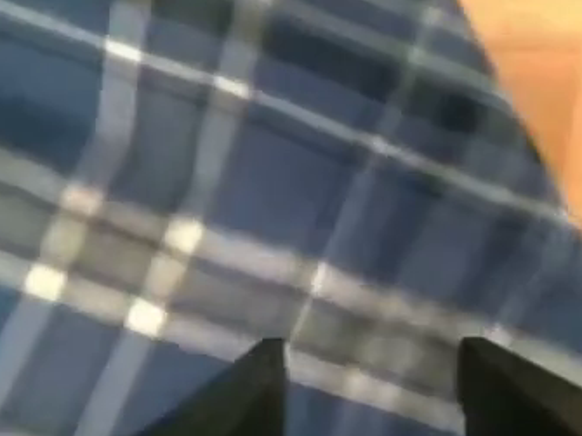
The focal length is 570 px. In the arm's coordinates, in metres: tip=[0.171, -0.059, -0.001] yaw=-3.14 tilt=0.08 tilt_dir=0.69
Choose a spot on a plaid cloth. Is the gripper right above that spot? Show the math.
Plaid cloth: pixel (134, 158)
Where the gripper would land: (378, 336)
Offset right in the picture: about -0.048 m
Offset up in the picture: about 0.037 m
Picture right, in the arm's axes = (cos(yaw), sin(yaw)) = (cos(-3.14), sin(-3.14)) = (-1.000, -0.002)
Picture up, in the arm's axes = (-sin(yaw), cos(yaw)) = (0.002, -1.000)
Move = offset right * picture right + offset up * picture up = -0.048 * (-1.000, -0.002) + 0.037 * (0.002, -1.000) = (0.048, -0.037) m
New position = tip + move = (0.171, -0.059) + (0.048, -0.037) = (0.219, -0.096) m
Distance to move = sqrt(0.048^2 + (-0.037)^2) = 0.061 m
Lined up (within 0.02 m)? 0.061 >= 0.02, so no
